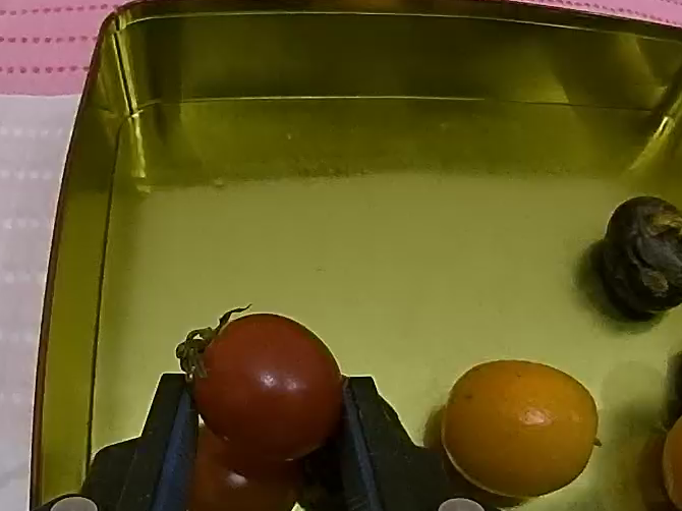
From the look of it, the small red stemmed tomato at 263,379 is 11 cm from the camera.
